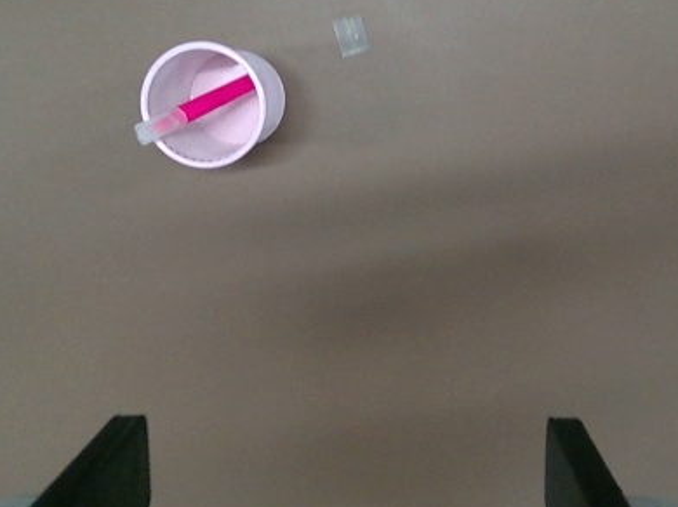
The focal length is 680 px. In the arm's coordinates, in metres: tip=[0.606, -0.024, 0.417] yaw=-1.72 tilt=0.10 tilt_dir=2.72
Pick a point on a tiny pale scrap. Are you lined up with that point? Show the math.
Tiny pale scrap: at (350, 37)
Spot straight below the gripper: (394, 158)
Offset right in the picture ≈ -0.035 m
Offset up in the picture ≈ 0.103 m
Picture right, in the arm's axes = (cos(yaw), sin(yaw)) = (cos(-1.72), sin(-1.72)) = (-0.149, -0.989)
Picture up, in the arm's axes = (-sin(yaw), cos(yaw)) = (0.989, -0.149)
Move = offset right * picture right + offset up * picture up = -0.035 * (-0.149, -0.989) + 0.103 * (0.989, -0.149) = (0.107, 0.019) m
New position = tip + move = (0.606, -0.024) + (0.107, 0.019) = (0.713, -0.005) m
Distance to move = sqrt(0.107^2 + 0.019^2) = 0.109 m
Lined up (within 0.02 m)? 0.109 >= 0.02, so no
